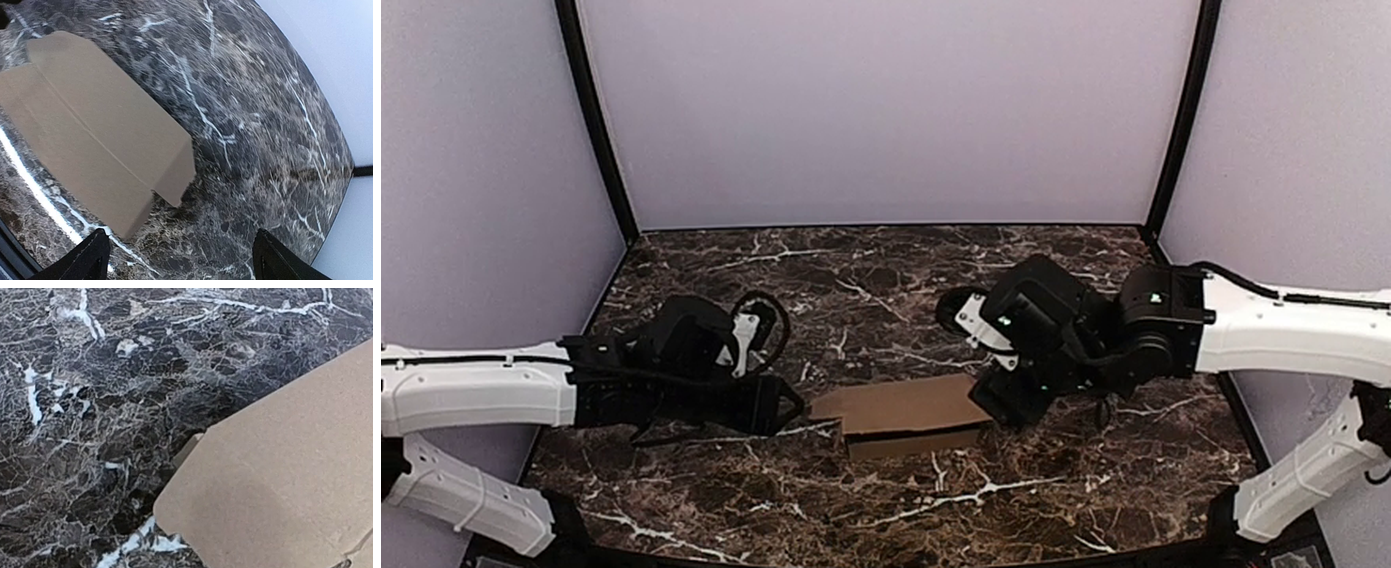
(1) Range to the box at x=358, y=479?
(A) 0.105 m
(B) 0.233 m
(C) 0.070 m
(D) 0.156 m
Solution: D
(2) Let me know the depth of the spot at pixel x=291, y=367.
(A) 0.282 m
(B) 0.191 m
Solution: A
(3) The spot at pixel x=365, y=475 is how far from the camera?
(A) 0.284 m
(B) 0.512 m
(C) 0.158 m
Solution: C
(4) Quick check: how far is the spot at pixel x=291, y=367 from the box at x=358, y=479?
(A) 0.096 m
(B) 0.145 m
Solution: B
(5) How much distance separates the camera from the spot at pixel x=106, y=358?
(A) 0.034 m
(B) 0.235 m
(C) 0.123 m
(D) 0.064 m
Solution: B
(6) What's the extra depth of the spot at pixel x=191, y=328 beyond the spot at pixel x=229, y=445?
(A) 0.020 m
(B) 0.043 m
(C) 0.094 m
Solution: C
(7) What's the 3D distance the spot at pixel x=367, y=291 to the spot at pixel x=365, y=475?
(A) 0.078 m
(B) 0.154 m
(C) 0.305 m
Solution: C
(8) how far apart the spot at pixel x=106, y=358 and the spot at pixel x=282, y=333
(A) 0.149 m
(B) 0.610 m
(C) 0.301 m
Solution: A
